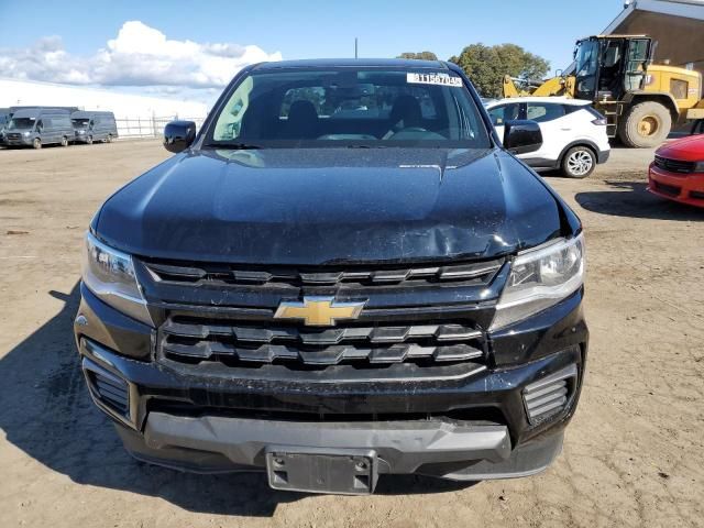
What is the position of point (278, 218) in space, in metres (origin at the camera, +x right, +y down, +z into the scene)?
(-0.24, -0.15, 1.90)

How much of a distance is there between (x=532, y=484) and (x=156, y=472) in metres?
1.70

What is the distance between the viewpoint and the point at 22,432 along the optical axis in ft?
9.55

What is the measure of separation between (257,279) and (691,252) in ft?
19.3

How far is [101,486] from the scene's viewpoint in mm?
2516

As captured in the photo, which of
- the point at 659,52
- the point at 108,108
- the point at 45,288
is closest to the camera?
the point at 45,288

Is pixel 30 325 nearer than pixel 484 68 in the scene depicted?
Yes

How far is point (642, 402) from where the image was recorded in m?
3.15

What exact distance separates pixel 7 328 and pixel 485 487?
3.65 metres

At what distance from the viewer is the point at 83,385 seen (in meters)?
3.38

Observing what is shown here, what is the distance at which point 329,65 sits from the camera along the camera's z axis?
368 centimetres

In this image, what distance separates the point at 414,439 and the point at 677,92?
20727 millimetres

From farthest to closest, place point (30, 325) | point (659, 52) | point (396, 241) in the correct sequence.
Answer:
1. point (659, 52)
2. point (30, 325)
3. point (396, 241)

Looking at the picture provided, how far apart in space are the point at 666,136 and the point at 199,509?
19.9 metres

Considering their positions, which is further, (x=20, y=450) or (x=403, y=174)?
(x=20, y=450)

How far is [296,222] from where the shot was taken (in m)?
1.87

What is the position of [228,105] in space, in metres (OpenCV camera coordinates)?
(-0.74, -0.95, 3.40)

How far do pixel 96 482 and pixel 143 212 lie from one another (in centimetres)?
132

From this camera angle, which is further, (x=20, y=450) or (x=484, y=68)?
(x=484, y=68)

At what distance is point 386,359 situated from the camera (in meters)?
1.81

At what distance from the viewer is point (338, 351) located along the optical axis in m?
1.82

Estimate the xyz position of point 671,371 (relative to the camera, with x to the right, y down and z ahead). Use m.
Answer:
(1.96, 0.66, 3.49)

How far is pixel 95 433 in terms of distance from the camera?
290cm
